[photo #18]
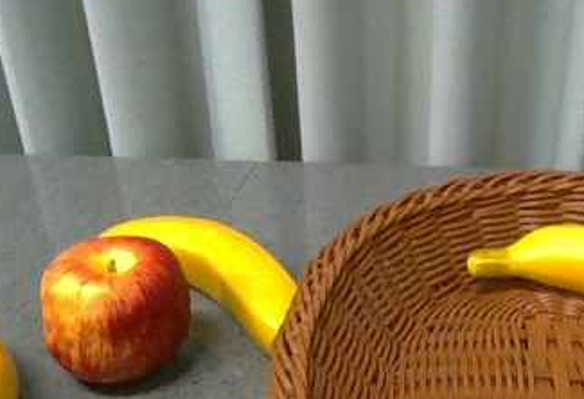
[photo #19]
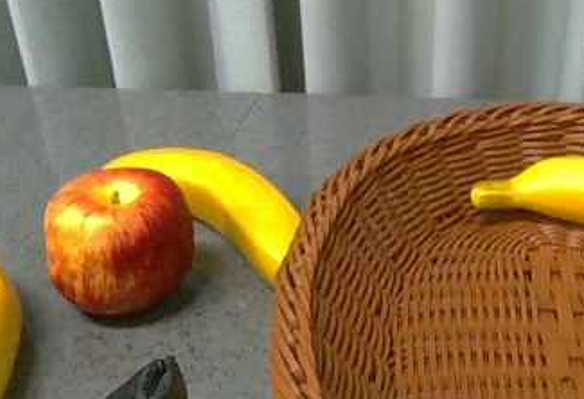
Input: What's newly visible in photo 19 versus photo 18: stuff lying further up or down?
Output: down
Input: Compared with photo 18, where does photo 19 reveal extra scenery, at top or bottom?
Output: bottom
